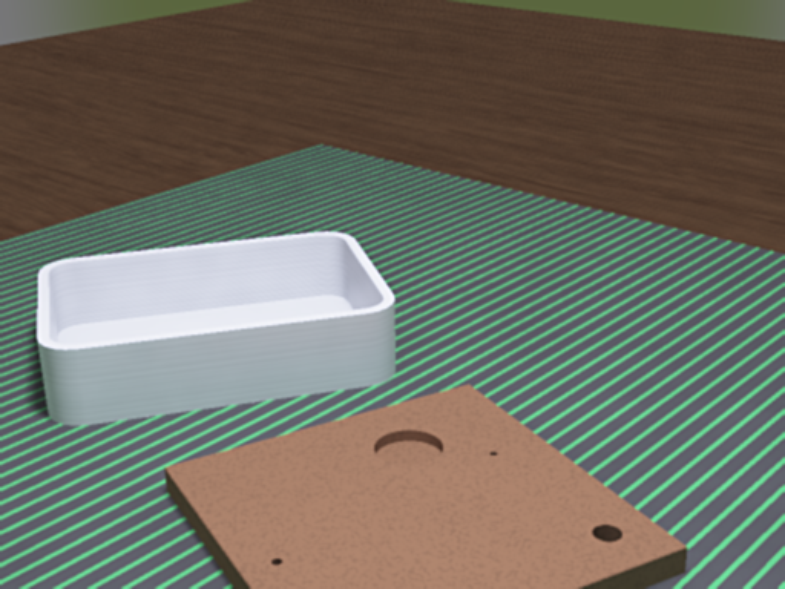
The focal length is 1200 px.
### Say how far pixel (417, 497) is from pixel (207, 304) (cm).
Roughly 30 centimetres.

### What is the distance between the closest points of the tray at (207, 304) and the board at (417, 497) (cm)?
Roughly 5 centimetres.

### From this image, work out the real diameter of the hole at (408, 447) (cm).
Roughly 4 centimetres.

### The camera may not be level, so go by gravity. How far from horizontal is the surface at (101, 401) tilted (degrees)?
Roughly 90°.

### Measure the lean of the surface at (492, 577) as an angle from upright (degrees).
Roughly 90°.

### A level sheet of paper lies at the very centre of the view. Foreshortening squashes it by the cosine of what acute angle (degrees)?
Roughly 67°.

